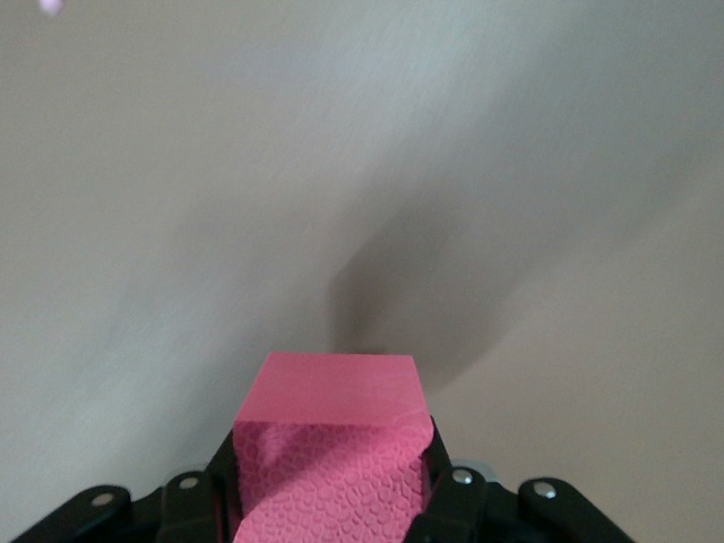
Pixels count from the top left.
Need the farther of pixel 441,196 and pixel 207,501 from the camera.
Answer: pixel 441,196
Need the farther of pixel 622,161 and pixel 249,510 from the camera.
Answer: pixel 622,161
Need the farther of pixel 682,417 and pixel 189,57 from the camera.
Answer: pixel 682,417
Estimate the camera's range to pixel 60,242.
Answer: 21.4 centimeters
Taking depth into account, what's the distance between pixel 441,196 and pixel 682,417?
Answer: 18.7 centimeters
